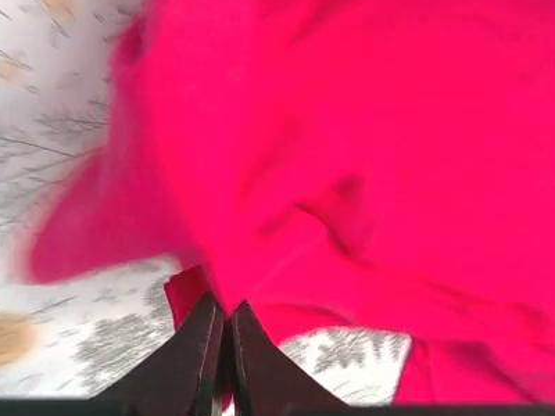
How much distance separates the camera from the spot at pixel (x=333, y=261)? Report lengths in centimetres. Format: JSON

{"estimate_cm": 32.1}

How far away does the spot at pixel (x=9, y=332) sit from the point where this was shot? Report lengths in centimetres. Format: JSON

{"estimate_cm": 27.5}

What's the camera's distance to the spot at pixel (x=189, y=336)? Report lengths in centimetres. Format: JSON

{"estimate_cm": 10.7}

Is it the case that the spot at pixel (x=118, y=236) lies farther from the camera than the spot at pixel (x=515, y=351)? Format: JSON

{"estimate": false}

